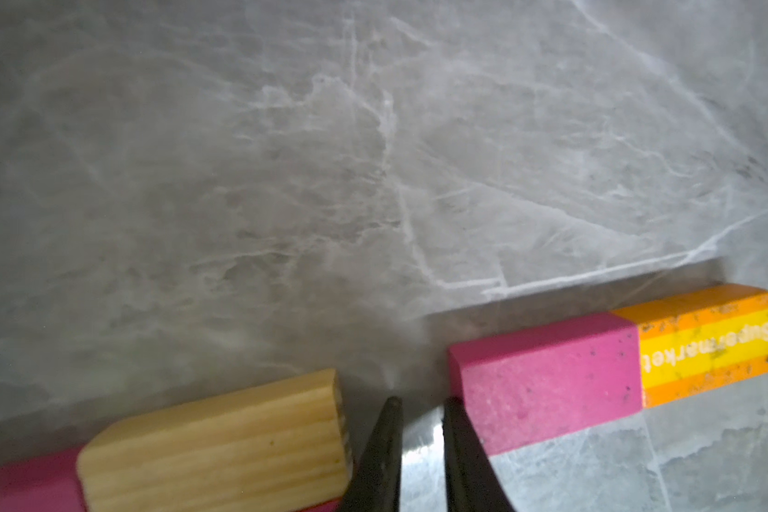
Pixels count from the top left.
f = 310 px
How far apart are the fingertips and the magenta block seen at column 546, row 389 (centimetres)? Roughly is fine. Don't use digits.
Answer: Four centimetres.
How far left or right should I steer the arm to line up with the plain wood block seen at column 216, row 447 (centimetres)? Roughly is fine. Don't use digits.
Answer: Left five centimetres.
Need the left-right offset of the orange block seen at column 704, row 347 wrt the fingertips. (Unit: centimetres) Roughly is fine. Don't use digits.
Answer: Right ten centimetres.
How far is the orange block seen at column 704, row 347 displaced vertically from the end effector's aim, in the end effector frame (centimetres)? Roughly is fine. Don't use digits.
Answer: Up one centimetre.
